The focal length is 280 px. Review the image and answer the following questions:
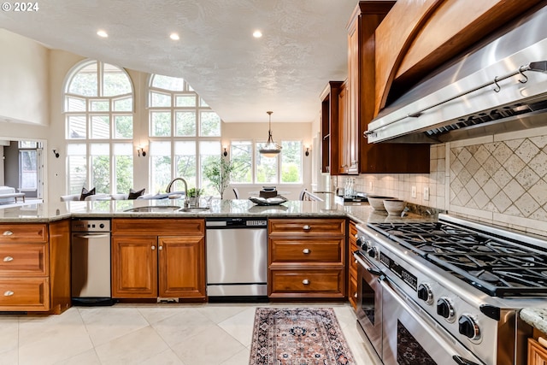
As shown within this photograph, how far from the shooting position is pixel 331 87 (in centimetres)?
368

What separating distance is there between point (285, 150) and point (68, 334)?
24.2 feet

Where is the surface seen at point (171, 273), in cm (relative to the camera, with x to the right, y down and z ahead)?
(-95, 84, 259)

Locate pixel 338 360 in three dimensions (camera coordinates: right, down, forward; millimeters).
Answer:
(430, 1185, 1857)

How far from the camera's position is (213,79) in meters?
4.61

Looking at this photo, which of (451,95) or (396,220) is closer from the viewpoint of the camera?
(451,95)

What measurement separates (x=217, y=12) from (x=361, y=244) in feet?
7.96

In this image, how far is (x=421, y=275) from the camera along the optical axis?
117cm

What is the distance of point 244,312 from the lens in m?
2.51

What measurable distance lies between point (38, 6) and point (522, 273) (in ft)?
12.9

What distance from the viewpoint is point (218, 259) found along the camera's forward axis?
104 inches

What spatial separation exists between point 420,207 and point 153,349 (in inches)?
93.6

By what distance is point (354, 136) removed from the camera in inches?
98.2

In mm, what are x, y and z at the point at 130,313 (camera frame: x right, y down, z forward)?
(-1282, 1171, 2494)

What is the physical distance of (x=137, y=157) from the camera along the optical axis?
9.00 metres

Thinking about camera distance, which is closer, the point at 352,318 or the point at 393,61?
the point at 393,61

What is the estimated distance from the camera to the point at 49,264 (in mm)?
2381

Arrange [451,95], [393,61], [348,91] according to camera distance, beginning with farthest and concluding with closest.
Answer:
[348,91] > [393,61] > [451,95]

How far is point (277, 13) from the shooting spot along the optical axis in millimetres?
2637

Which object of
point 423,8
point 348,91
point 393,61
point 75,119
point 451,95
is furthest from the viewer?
point 75,119

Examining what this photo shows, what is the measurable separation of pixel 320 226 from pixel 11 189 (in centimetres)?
1032

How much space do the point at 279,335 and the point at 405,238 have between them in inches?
49.5
